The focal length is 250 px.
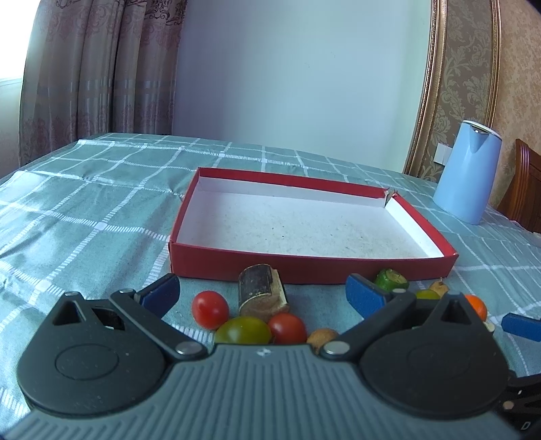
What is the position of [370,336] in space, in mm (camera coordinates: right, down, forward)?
(32, 36, 63)

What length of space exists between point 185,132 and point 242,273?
49.84 inches

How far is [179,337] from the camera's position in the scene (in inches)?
2.53

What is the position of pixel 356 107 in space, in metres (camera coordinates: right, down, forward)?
(0.425, -0.492, 1.020)

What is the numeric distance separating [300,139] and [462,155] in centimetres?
80.1

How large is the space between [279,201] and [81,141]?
20.42 inches

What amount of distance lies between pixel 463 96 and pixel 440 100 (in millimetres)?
133

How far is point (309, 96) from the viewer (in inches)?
41.73

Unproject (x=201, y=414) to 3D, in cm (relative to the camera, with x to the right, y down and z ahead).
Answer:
(-1.3, 4.0, 3.8)

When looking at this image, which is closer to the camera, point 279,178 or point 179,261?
point 179,261

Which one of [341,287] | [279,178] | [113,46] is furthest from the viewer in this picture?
[113,46]

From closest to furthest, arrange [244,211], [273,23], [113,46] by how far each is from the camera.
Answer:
[244,211], [113,46], [273,23]

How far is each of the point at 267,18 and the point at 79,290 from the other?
1276 millimetres

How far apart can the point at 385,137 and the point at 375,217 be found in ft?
2.82

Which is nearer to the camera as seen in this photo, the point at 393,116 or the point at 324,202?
the point at 324,202

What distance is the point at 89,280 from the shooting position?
16.5cm

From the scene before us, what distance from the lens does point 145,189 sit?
0.32m

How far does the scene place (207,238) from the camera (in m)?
0.25

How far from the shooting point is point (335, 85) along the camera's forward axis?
100.6 centimetres

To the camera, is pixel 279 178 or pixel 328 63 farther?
pixel 328 63

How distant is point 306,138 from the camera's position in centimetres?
114.3

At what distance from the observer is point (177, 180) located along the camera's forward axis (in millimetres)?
368

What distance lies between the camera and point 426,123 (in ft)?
2.81
